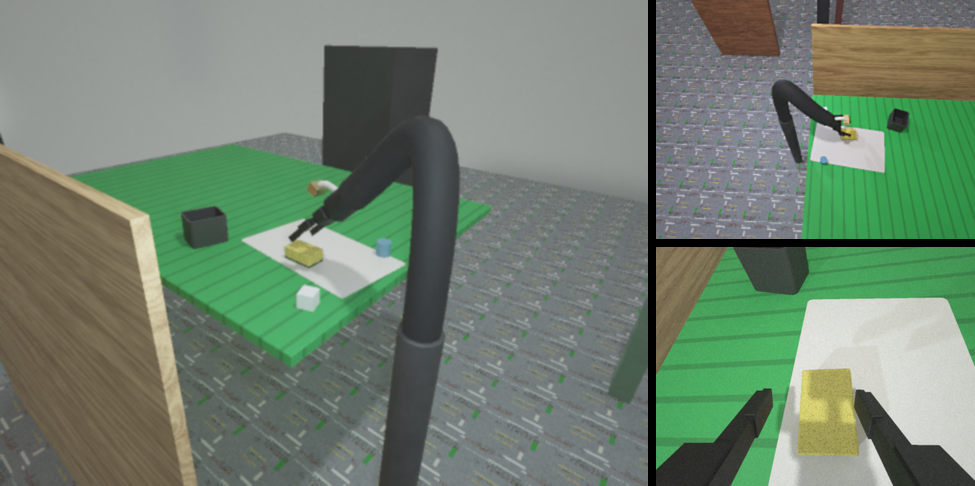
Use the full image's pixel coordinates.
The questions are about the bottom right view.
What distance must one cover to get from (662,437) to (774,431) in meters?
0.154

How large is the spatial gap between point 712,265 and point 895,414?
2.987 ft

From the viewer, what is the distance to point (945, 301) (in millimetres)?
241

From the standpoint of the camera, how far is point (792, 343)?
0.240 meters

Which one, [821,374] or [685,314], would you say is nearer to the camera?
[821,374]

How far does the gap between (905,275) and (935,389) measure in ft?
0.775

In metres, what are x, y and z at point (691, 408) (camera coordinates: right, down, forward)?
(-0.179, 0.060, 0.208)

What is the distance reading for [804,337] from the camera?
0.241m

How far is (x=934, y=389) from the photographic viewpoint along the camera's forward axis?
0.180m

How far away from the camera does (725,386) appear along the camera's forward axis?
0.218 metres

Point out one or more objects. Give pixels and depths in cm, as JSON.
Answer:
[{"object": "bin", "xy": [774, 267], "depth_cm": 25.6}, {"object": "sponge", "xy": [827, 414], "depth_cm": 14.7}]

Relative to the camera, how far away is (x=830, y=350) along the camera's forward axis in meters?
0.224

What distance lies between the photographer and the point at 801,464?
0.525 ft

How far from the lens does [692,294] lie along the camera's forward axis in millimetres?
552

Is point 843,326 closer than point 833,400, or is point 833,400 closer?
point 833,400

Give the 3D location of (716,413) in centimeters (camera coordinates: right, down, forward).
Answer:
(-13.8, 6.5, 20.0)

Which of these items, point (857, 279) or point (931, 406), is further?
point (857, 279)

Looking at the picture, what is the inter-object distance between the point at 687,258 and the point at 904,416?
834 millimetres
